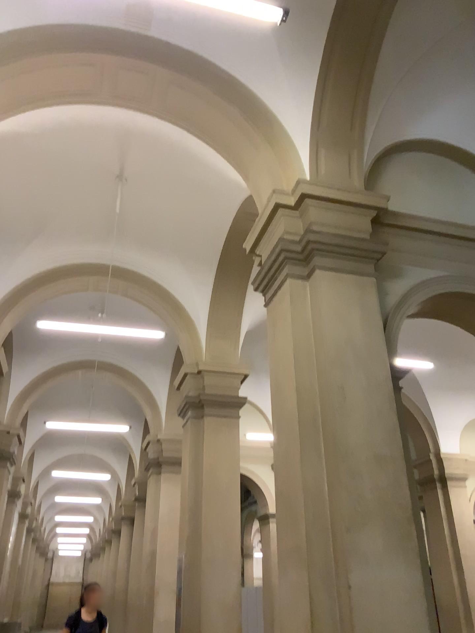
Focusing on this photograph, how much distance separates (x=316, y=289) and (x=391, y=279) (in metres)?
0.90

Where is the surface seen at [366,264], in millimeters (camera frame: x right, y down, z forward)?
(1080, -425, 4477)

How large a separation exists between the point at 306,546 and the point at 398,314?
82.4 inches

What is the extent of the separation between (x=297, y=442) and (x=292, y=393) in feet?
1.26

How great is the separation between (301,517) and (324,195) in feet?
8.72

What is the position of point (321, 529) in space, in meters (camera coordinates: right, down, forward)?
(0.56, 1.44, 3.55)

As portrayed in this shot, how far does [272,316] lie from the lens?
456cm

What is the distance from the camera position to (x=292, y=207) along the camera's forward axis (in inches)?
182

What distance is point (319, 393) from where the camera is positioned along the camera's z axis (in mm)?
3891

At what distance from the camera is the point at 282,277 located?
4.53m

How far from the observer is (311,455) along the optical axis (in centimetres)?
376

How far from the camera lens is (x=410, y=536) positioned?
3.49m

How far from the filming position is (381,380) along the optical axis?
402cm

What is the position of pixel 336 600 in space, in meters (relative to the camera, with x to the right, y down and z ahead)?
(0.62, 1.80, 3.33)

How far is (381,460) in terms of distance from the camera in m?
3.67

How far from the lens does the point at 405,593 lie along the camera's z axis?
328 centimetres
